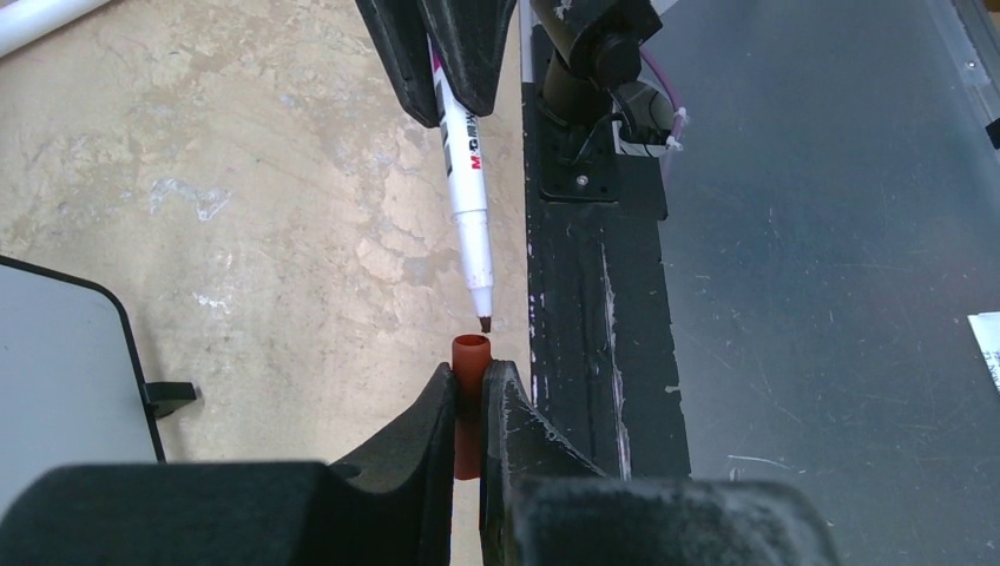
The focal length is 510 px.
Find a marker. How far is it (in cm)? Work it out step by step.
Position in the image: (460, 123)
Opposite edges: (454, 96), (489, 332)
Span in the image = sqrt((489 - 454)^2 + (332 - 96)^2) = 239 px
Actual span: about 6.5 cm
Distance from the camera = focal length * actual span / span in the image = 510 * 6.5 / 239 = 13.9 cm
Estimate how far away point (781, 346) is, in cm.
40.4
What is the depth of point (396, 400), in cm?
35.0
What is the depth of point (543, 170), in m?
0.430
